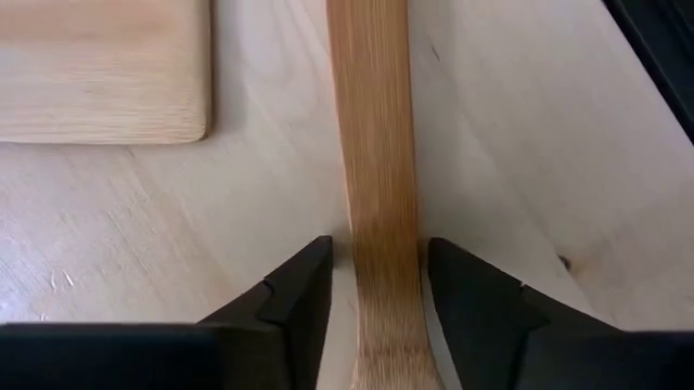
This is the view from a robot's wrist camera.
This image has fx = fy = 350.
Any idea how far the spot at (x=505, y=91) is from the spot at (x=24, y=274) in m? 0.142 meters.
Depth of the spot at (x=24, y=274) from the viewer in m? 0.100 meters.
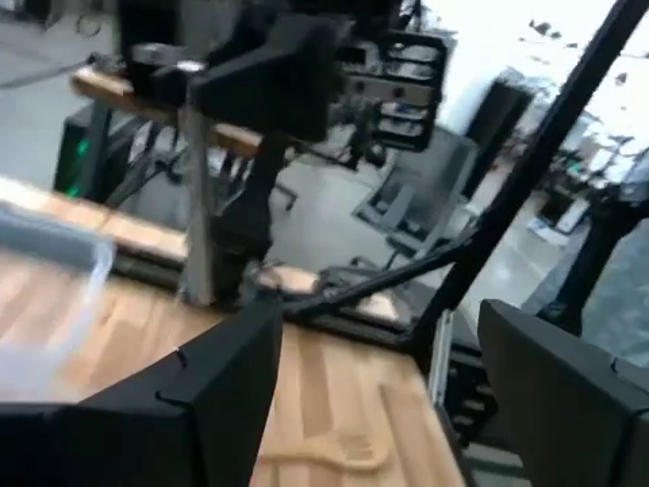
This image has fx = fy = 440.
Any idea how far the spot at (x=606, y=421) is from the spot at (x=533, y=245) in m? 5.418 meters.
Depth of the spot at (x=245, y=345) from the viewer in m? 0.079 meters.
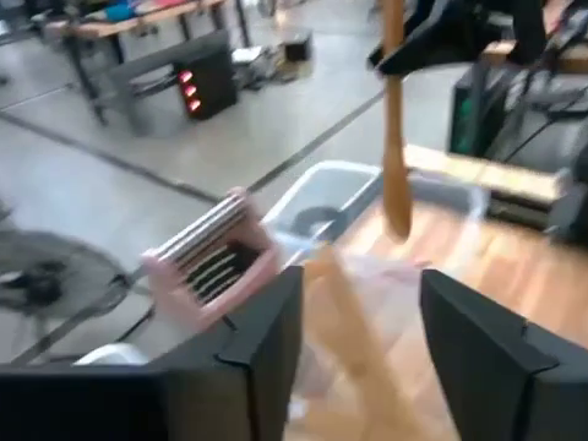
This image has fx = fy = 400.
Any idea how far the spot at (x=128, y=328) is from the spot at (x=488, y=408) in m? 1.900 meters.
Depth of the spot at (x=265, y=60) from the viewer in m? 4.051 meters.
